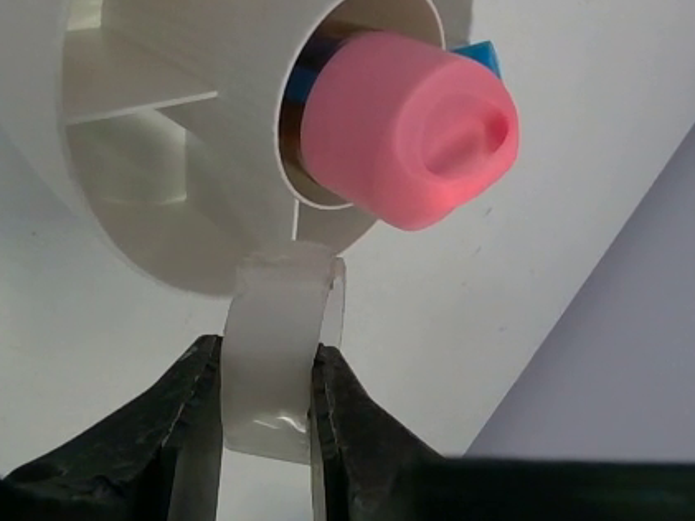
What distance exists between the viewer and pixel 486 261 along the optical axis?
0.545 m

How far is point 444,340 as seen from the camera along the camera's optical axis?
1.859ft

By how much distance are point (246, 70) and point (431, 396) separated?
19.30 inches

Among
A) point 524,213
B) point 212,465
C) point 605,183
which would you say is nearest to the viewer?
point 212,465

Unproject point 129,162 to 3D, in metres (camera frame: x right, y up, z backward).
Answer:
(-0.090, 0.040, -0.262)

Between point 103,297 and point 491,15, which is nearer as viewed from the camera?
point 103,297

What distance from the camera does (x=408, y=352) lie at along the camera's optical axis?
0.530 metres

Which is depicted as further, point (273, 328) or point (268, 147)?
point (268, 147)

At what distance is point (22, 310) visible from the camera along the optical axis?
0.263 m

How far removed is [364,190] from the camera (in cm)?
15.3

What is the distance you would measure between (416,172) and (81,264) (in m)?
0.185

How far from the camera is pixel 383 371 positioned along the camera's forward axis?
0.516 metres

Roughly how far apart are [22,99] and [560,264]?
0.590 metres

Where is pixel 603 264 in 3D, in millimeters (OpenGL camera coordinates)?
(298, -6, -783)

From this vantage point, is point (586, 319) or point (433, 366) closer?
point (433, 366)

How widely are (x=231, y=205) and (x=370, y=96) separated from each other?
8.8 centimetres

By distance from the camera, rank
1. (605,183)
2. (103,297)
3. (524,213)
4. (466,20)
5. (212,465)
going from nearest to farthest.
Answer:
(212,465) → (466,20) → (103,297) → (524,213) → (605,183)

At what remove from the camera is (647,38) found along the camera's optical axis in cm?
55.5

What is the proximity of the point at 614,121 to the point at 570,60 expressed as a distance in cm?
12.9

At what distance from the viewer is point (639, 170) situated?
0.690m

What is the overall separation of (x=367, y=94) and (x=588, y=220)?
0.564 m

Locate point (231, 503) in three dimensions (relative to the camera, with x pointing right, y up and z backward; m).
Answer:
(-0.083, -0.175, -0.454)

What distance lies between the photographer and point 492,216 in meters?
0.517
